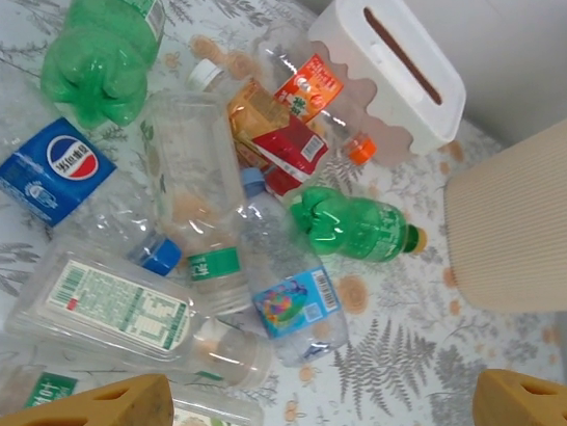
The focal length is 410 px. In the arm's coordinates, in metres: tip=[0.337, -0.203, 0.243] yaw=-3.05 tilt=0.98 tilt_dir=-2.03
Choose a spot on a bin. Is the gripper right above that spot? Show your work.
Bin: at (558, 219)
Going straight down, the gripper lands at: (107, 391)
Error right in the picture ≈ 0.387 m
Error up in the picture ≈ 0.164 m
Picture right, in the arm's axes = (cos(yaw), sin(yaw)) = (cos(-3.05), sin(-3.05)) = (-0.996, -0.091)
Picture up, in the arm's axes = (-sin(yaw), cos(yaw)) = (0.091, -0.996)
Move = error right × picture right + error up × picture up = 0.387 × (-0.996, -0.091) + 0.164 × (0.091, -0.996) = (-0.371, -0.199) m
New position = tip + move = (0.337, -0.203) + (-0.371, -0.199) = (-0.034, -0.402) m
Length of the move = √((-0.371)² + (-0.199)²) = 0.421 m
Lined up (within 0.02 m)? 0.421 ≥ 0.02, so no
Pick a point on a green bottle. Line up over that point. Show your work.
Green bottle: at (101, 53)
Going straight down, the gripper lands at: (107, 391)
Error right in the picture ≈ -0.047 m
Error up in the picture ≈ 0.199 m
Picture right, in the arm's axes = (cos(yaw), sin(yaw)) = (cos(-3.05), sin(-3.05)) = (-0.996, -0.091)
Picture up, in the arm's axes = (-sin(yaw), cos(yaw)) = (0.091, -0.996)
Move = error right × picture right + error up × picture up = -0.047 × (-0.996, -0.091) + 0.199 × (0.091, -0.996) = (0.065, -0.194) m
New position = tip + move = (0.337, -0.203) + (0.065, -0.194) = (0.402, -0.397) m
Length of the move = √(0.065² + (-0.194)²) = 0.205 m
Lined up before the move (within 0.02 m)? 0.205 ≥ 0.02, so no
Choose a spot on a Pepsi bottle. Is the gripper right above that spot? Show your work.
Pepsi bottle: at (54, 183)
Going straight down, the gripper lands at: (107, 391)
Error right in the picture ≈ -0.055 m
Error up in the picture ≈ 0.112 m
Picture right, in the arm's axes = (cos(yaw), sin(yaw)) = (cos(-3.05), sin(-3.05)) = (-0.996, -0.091)
Picture up, in the arm's axes = (-sin(yaw), cos(yaw)) = (0.091, -0.996)
Move = error right × picture right + error up × picture up = -0.055 × (-0.996, -0.091) + 0.112 × (0.091, -0.996) = (0.065, -0.107) m
New position = tip + move = (0.337, -0.203) + (0.065, -0.107) = (0.402, -0.310) m
Length of the move = √(0.065² + (-0.107)²) = 0.125 m
Lined up (within 0.02 m)? 0.125 ≥ 0.02, so no
